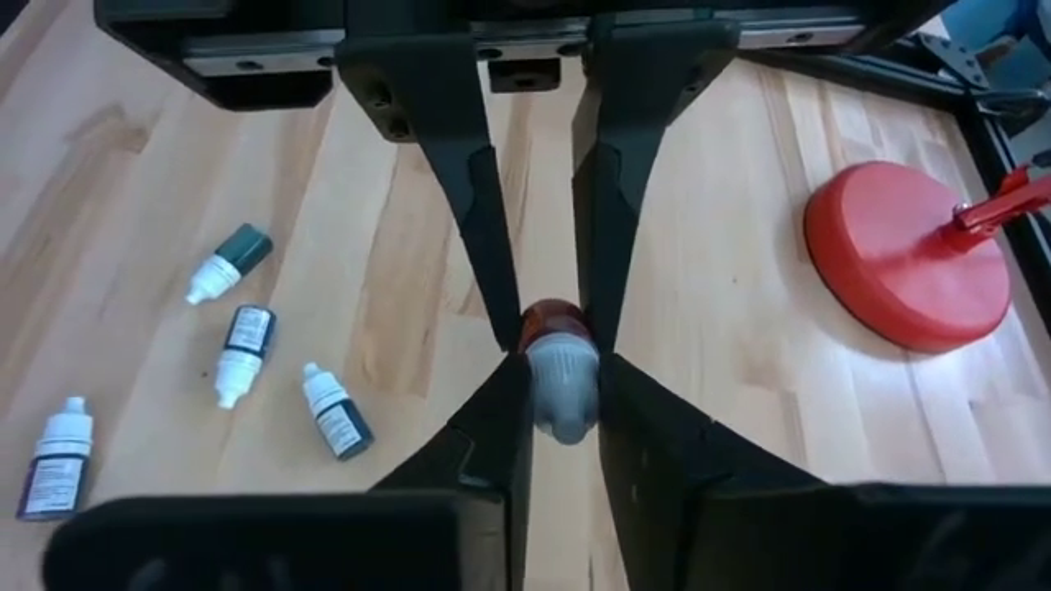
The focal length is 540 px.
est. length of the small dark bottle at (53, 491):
0.048 m
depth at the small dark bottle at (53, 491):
0.205 m
